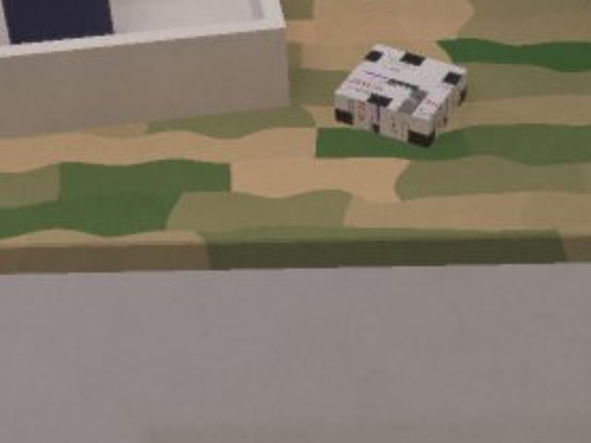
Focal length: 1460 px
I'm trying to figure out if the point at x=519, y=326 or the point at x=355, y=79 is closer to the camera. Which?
The point at x=355, y=79 is nearer.
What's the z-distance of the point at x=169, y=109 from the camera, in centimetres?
I'd estimate 115.4 centimetres.
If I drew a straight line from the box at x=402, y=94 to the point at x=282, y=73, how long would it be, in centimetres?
Straight line: 9.6 centimetres.
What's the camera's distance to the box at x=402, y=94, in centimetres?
About 112.6 centimetres.
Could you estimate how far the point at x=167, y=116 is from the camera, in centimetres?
115.8 centimetres.
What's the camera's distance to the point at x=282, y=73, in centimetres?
114.7 centimetres, roughly.
